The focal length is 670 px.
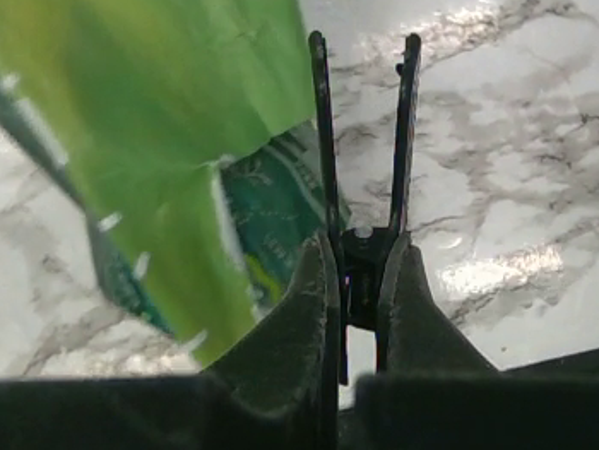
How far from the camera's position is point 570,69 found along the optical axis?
372 mm

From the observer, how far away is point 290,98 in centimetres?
24.3

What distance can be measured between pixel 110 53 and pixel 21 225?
22.4cm

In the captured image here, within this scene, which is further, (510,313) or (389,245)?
(510,313)

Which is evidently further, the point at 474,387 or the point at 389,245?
the point at 389,245

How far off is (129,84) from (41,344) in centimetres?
25.0

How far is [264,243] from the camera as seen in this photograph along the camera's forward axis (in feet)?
0.947

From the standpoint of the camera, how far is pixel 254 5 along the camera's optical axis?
0.240 meters

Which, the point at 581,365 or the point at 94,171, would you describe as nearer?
the point at 94,171

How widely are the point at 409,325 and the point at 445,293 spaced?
309mm

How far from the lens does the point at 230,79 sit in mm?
237

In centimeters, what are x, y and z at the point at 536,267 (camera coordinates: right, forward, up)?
(14.2, 39.0, -2.6)

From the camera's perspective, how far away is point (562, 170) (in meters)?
0.381

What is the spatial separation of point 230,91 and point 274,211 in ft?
0.239

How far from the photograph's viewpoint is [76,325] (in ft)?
1.377

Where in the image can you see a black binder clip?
[322,125]

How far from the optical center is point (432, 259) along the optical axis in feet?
1.297

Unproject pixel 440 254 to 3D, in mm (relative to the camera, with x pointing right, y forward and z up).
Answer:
(84, 394, -17)
